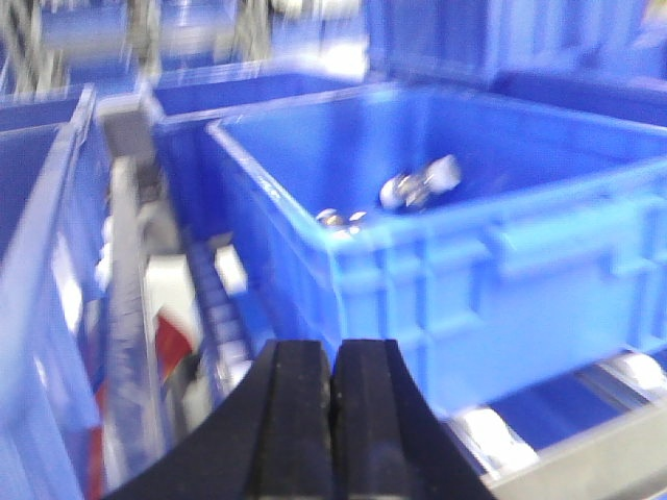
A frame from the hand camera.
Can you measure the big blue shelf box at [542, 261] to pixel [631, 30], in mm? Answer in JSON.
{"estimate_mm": 708}
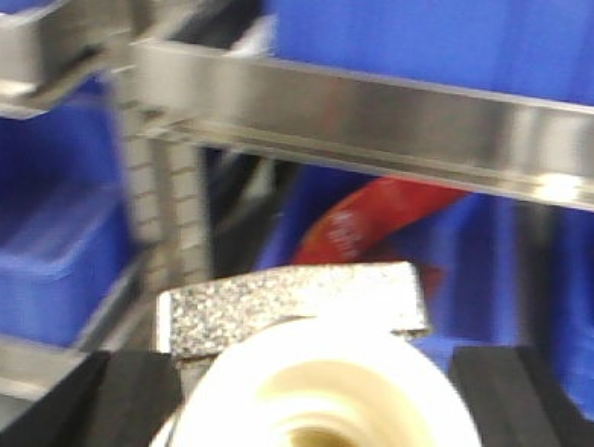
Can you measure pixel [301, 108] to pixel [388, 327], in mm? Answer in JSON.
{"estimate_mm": 581}
